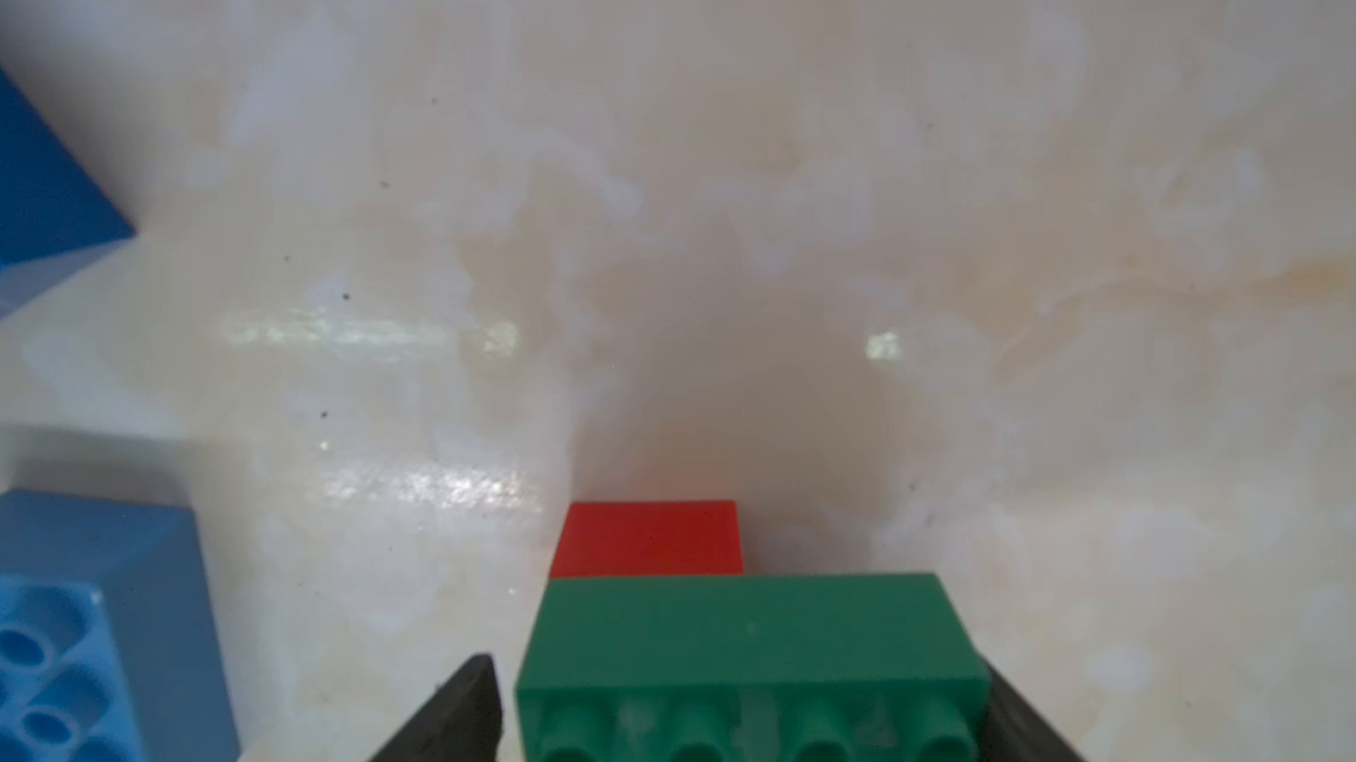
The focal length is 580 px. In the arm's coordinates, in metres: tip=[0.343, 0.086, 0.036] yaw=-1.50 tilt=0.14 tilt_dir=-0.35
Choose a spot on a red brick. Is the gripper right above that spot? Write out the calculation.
Red brick: at (648, 537)
Going straight down, the gripper lands at: (727, 700)
Gap right in the image ≈ -0.014 m
Gap up in the image ≈ 0.019 m
Image right, in the arm's axes = (cos(yaw), sin(yaw)) = (cos(-1.50), sin(-1.50)) = (0.071, -0.997)
Image up, in the arm's axes = (-sin(yaw), cos(yaw)) = (0.997, 0.071)
Move = gap right × image right + gap up × image up = -0.014 × (0.071, -0.997) + 0.019 × (0.997, 0.071) = (0.018, 0.015) m
Target = tip + move = (0.343, 0.086) + (0.018, 0.015) = (0.361, 0.101) m
Length of the move = √(0.018² + 0.015²) = 0.023 m
Lined up (within 0.02 m)? 0.023 ≥ 0.02, so no
